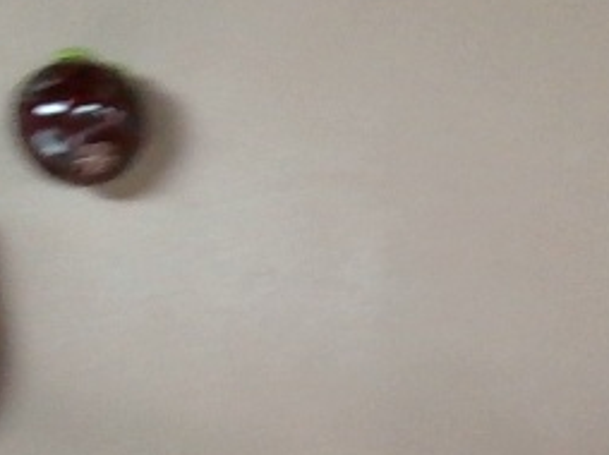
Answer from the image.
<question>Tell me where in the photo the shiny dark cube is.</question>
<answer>The shiny dark object is round rather than a cube, and it's at the upper left.</answer>
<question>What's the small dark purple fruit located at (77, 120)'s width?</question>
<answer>0.058 meters</answer>
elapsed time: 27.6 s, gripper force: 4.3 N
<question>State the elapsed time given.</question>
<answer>27.6 s</answer>
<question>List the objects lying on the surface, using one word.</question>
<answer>Fruit</answer>
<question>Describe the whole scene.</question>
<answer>A round, glossy, dark reddish-purple object with a bit of bright green at its top rests on a plain beige-grey surface, near the upper left. The rest of the surface is mostly empty, apart from a dark blurry shape at the left edge. The picture is somewhat blurry.</answer>
